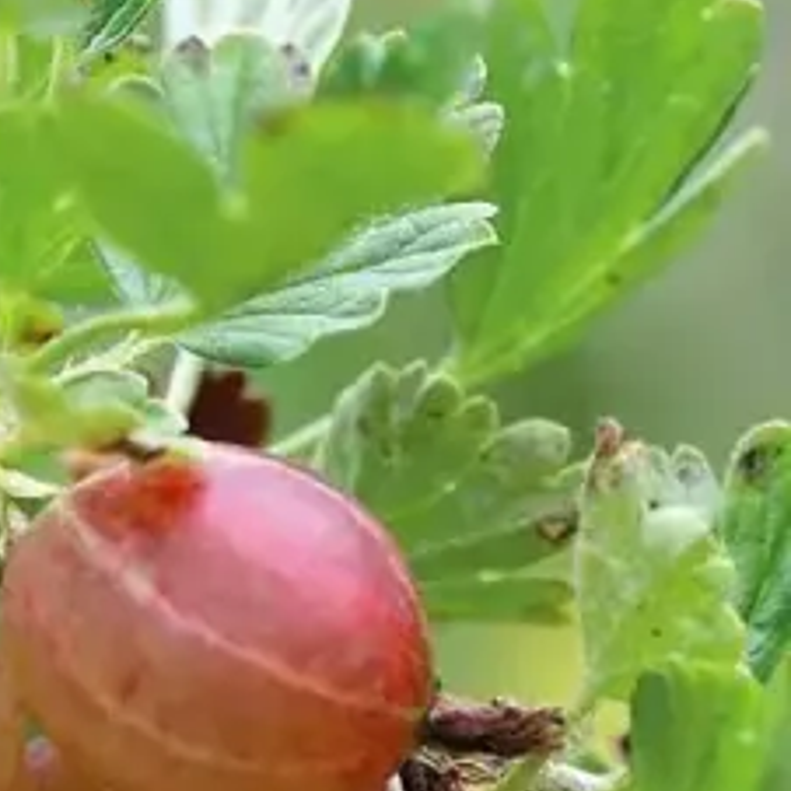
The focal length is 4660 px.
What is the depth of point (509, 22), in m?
0.240
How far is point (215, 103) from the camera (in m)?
0.204
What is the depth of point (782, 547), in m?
0.226
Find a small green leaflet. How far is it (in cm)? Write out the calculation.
Pixel: (260, 187)
Opposite edges: (78, 194), (481, 173)
Apparent size = √((481 - 78)² + (194 - 173)²) = 404 px
Actual size ≈ 1.6 cm
Depth = focal length × actual size / apparent size = 4660 × 1.6 / 404 = 18.5 cm
